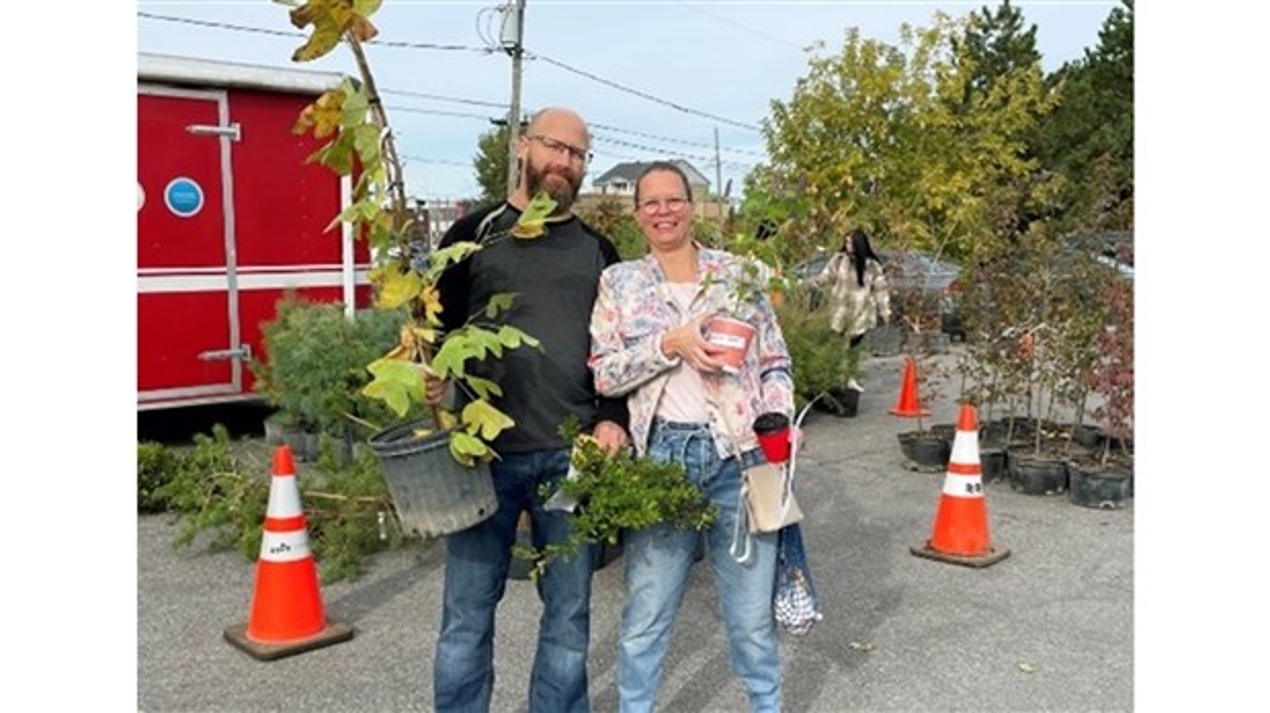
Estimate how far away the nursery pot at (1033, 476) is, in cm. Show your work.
Edges: (1007, 473), (1067, 473)
True size ~ 38.6 cm
Size in the image = 1067 - 1007 = 60 px
Focal length ~ 1100 px
Distance from the camera = focal length * true size / size in the image = 1100 * 38.6 / 60 = 707.7 cm
